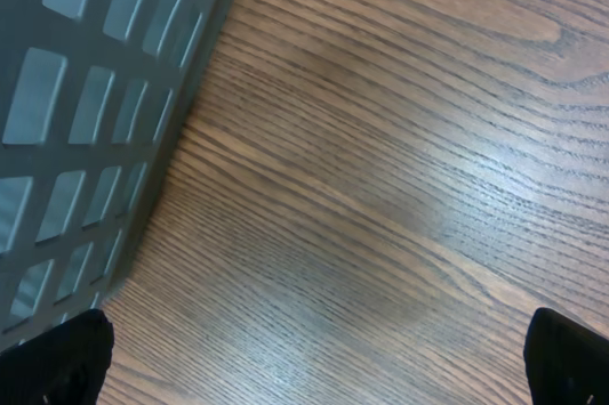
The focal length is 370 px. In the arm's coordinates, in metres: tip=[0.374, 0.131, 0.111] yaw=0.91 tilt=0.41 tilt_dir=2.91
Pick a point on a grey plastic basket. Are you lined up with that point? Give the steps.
Grey plastic basket: pixel (72, 67)
Going straight down, the gripper lands at: (344, 244)
Error right in the image ~ -0.072 m
Error up in the image ~ 0.071 m
Image right, in the arm's axes = (cos(yaw), sin(yaw)) = (cos(0.91), sin(0.91)) = (0.614, 0.790)
Image up, in the arm's axes = (-sin(yaw), cos(yaw)) = (-0.790, 0.614)
Move = error right * image right + error up * image up = -0.072 * (0.614, 0.790) + 0.071 * (-0.790, 0.614) = (-0.100, -0.013) m
Target = tip + move = (0.374, 0.131) + (-0.100, -0.013) = (0.274, 0.118) m
Length of the move = sqrt((-0.100)**2 + (-0.013)**2) = 0.101 m
Lined up (within 0.02 m)? 0.101 >= 0.02, so no
